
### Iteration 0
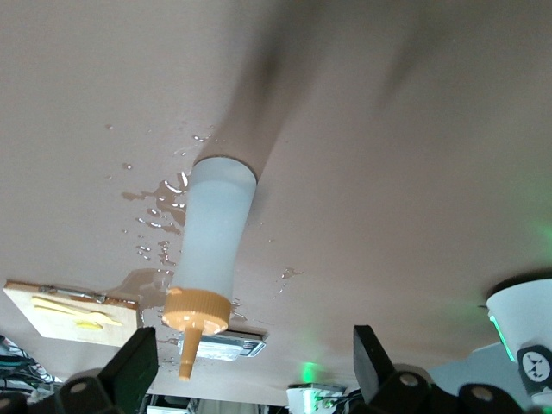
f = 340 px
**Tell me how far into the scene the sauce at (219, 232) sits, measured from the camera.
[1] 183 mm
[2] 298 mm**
2


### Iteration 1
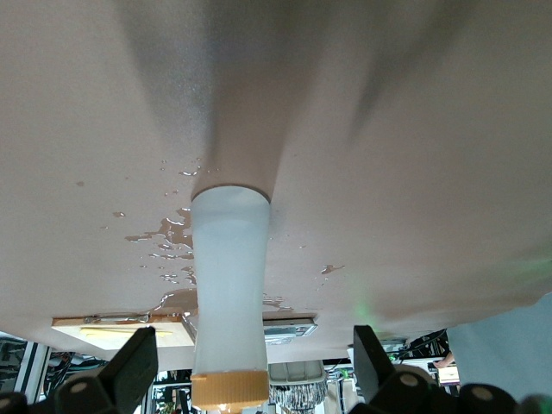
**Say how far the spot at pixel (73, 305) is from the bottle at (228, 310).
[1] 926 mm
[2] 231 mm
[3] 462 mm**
3

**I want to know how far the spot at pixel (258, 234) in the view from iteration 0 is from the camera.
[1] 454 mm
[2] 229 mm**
1


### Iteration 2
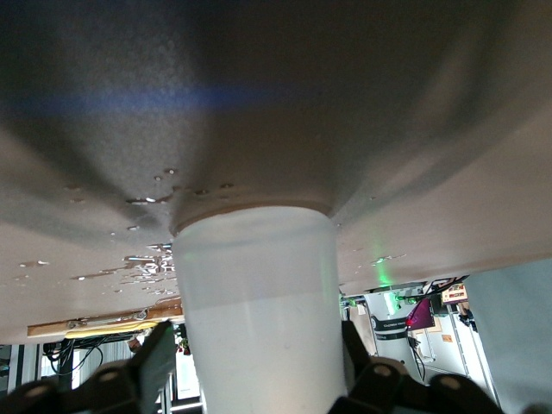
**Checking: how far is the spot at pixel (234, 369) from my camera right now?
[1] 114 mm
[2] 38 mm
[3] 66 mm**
1


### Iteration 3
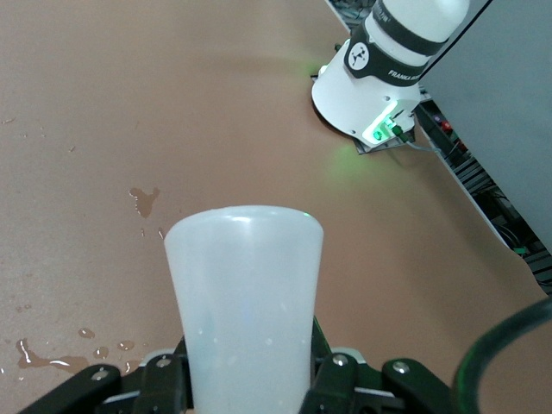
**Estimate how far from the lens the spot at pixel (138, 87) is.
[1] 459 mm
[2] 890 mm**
1

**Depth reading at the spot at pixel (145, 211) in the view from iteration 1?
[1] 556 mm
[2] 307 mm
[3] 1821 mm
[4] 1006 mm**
2

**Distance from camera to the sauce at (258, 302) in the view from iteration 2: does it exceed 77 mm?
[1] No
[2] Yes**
2

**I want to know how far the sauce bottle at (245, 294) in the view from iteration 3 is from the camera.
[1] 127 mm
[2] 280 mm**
1

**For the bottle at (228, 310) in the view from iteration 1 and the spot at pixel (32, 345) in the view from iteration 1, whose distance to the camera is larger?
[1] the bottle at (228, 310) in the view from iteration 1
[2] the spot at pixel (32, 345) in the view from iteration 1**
2

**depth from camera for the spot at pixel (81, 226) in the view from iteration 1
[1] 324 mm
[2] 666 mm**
1

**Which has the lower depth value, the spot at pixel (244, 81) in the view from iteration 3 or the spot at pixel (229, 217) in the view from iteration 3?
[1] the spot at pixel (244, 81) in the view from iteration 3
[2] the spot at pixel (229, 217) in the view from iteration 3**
2

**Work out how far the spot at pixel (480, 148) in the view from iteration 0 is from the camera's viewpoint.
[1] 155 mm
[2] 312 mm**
2

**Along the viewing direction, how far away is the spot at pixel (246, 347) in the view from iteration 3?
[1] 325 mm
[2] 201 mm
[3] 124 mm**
3

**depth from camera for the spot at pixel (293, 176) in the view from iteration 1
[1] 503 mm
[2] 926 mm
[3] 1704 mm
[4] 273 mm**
4

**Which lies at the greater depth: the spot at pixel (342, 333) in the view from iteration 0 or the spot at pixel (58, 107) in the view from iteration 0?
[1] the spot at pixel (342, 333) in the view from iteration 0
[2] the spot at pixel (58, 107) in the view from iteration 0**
1

